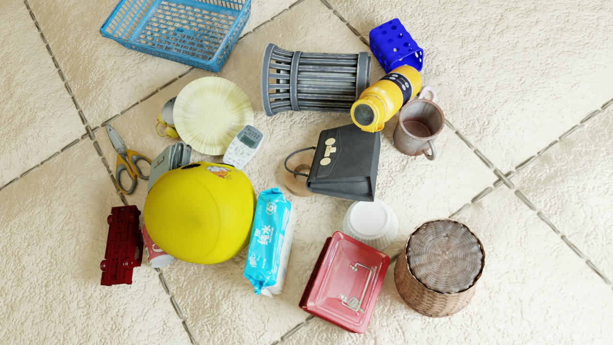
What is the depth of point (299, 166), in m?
0.958
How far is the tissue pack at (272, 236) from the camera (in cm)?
87.3
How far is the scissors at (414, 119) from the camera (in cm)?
99.6
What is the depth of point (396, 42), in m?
0.993
